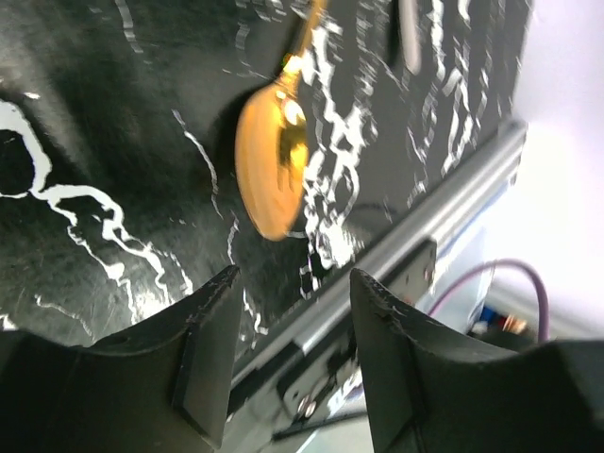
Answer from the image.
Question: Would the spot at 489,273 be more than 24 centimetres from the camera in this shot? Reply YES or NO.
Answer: YES

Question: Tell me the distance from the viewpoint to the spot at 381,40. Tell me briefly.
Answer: Its depth is about 20.5 centimetres.

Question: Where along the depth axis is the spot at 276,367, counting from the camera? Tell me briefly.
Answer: Estimated at 26.1 centimetres.

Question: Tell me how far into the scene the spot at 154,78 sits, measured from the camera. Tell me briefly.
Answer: That's 13.0 centimetres.

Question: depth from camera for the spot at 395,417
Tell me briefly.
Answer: I'd estimate 7.9 centimetres.

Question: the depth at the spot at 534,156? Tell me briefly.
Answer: Roughly 45.4 centimetres from the viewpoint.

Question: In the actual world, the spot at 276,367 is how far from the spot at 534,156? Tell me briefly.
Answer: Just about 40.9 centimetres.

